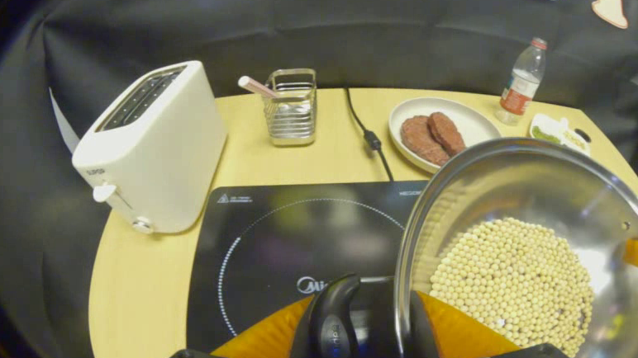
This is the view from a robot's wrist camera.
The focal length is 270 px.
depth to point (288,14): 370 millimeters.
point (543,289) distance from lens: 137 millimeters.
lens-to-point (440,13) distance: 339 millimeters.
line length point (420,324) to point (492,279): 101 millimeters.
